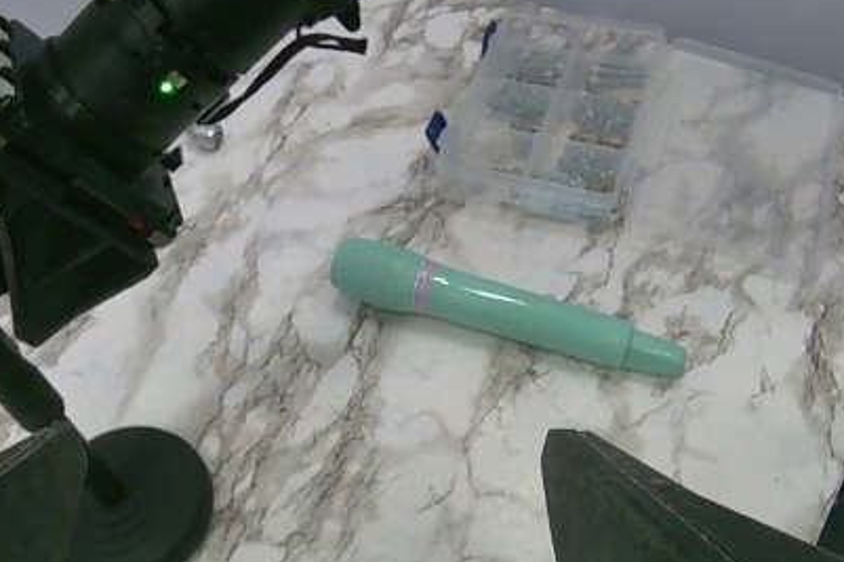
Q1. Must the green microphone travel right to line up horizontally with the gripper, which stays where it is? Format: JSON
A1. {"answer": false}

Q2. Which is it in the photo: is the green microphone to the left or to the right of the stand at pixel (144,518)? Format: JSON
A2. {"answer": "right"}

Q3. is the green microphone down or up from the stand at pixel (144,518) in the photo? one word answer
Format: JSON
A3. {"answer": "up"}

